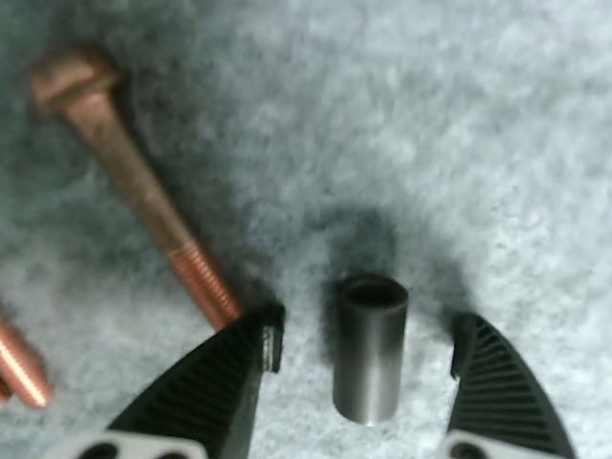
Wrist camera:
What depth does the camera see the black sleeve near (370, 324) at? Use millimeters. 109 millimeters
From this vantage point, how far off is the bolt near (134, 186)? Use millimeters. 103 millimeters
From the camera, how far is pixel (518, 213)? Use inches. 4.5 inches
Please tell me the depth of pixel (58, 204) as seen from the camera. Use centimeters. 11.1 centimeters
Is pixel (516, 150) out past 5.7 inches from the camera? no
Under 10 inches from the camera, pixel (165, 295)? yes
